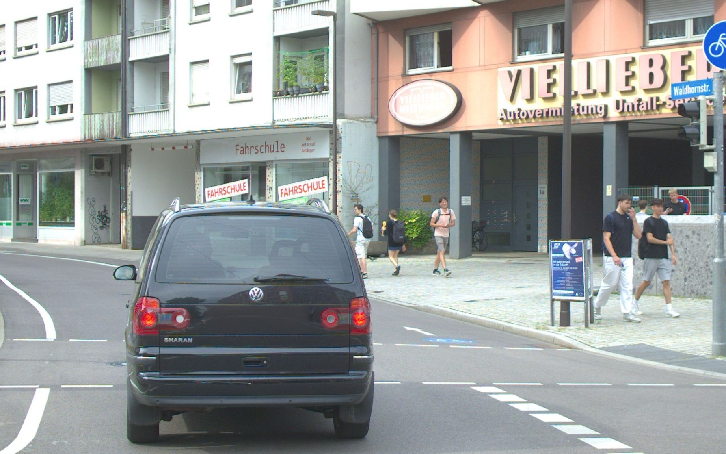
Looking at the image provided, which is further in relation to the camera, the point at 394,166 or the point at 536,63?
the point at 394,166

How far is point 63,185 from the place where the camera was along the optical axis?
56.0m

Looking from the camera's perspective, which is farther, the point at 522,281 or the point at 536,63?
the point at 536,63

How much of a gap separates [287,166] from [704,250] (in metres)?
21.2

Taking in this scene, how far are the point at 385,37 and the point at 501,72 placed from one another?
5165 millimetres

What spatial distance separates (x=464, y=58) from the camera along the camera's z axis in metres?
38.7

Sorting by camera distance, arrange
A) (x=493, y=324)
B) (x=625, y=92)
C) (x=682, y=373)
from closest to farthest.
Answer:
1. (x=682, y=373)
2. (x=493, y=324)
3. (x=625, y=92)

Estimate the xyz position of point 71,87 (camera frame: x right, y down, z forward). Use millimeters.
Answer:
(-11554, -5477, 55021)

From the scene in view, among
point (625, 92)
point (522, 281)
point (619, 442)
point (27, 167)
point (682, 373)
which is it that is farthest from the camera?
point (27, 167)

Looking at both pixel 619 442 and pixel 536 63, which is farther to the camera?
pixel 536 63

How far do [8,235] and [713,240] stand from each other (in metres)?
41.7

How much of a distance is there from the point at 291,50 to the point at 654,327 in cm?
2507

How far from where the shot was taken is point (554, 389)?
45.1ft

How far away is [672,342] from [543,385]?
4931mm

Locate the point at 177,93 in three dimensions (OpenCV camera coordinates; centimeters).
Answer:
(-676, -483, 5075)

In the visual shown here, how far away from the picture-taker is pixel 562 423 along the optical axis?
37.2 feet

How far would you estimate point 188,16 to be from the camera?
4781cm

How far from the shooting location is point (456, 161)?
43.2 metres

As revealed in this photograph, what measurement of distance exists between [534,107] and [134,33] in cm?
2185

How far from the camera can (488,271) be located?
34090mm

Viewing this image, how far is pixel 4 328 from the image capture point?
18789mm

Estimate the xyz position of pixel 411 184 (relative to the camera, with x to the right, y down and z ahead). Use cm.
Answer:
(145, -125, 4171)

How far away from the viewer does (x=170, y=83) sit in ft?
167
